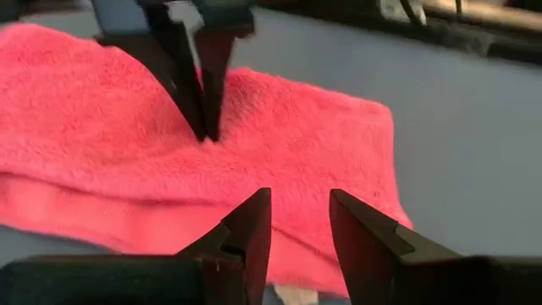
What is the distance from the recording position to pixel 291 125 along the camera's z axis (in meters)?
0.186

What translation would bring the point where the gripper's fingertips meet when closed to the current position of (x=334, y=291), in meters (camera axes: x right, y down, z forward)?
(0.020, 0.048, 0.022)

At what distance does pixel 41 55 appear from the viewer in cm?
20.1

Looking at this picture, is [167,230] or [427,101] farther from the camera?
[427,101]

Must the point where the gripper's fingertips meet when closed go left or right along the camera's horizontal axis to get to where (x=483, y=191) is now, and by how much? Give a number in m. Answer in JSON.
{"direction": "right", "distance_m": 0.136}

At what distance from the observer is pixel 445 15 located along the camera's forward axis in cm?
29.8

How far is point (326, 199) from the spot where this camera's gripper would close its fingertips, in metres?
0.051

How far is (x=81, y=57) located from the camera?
20.5 centimetres

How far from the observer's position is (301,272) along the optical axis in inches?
5.31

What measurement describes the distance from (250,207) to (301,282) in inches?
2.76

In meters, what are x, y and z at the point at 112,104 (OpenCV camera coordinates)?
(-0.109, -0.033, 0.185)

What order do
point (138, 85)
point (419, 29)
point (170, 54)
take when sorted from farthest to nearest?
point (419, 29), point (138, 85), point (170, 54)

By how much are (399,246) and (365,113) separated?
0.149 meters

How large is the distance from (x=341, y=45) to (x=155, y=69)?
0.198 meters

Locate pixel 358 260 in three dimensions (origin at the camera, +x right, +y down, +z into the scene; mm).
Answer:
(25, 30, 77)

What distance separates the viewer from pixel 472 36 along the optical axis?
0.930 feet

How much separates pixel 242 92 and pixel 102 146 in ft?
0.309

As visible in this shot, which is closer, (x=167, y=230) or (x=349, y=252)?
(x=349, y=252)

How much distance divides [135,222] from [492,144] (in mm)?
259

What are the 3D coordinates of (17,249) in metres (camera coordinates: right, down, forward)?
(-0.133, 0.050, 0.142)

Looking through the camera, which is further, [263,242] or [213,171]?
[213,171]

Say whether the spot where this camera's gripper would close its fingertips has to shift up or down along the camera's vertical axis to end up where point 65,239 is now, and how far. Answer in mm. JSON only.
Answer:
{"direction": "down", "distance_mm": 29}

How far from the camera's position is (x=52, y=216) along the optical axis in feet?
0.464

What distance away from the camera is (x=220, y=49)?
14.4 centimetres

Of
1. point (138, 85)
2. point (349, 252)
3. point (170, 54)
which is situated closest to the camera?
point (349, 252)

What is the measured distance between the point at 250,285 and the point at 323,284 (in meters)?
0.077

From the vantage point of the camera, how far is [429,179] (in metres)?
0.191
